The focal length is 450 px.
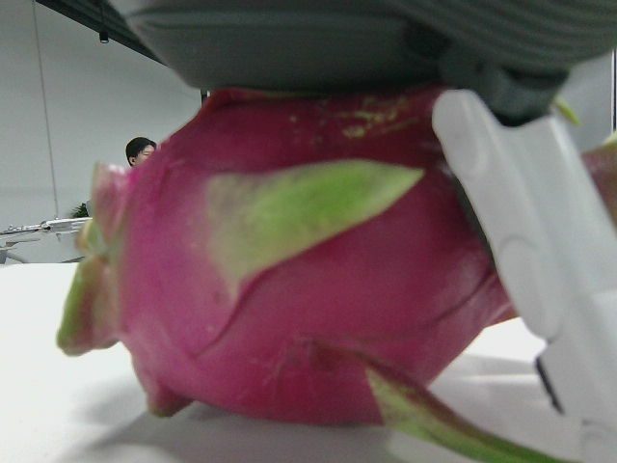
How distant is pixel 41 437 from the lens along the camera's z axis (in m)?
0.138

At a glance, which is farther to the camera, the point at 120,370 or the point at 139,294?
the point at 120,370

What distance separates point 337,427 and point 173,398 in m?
0.049

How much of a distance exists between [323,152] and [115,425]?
11.4cm

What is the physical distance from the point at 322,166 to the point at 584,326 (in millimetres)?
55

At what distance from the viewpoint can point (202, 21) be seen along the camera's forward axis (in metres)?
0.073

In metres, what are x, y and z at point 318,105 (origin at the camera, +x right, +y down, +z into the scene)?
(0.002, -0.027, 0.097)

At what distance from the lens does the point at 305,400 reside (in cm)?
11.1

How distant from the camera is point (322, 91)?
94 millimetres

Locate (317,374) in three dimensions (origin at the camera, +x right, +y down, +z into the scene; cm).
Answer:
(0.2, 3.5, 10.7)

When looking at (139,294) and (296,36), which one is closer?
(296,36)

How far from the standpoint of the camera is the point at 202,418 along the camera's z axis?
0.145 m

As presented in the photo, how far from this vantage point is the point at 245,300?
10.0 centimetres

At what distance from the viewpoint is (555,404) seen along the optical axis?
0.064 metres

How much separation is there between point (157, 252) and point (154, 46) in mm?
49

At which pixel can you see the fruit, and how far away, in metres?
(308, 289), 0.097 metres

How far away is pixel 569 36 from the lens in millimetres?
63

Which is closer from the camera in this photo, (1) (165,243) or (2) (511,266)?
(2) (511,266)
